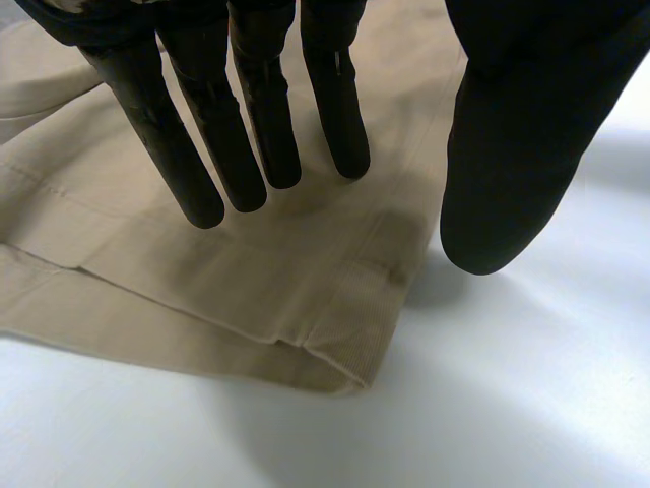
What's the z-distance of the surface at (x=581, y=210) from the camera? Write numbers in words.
twenty-five centimetres
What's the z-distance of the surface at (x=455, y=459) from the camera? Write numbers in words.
nineteen centimetres
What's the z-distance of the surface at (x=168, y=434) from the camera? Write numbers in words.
twenty-one centimetres
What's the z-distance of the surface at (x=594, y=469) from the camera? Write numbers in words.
eighteen centimetres
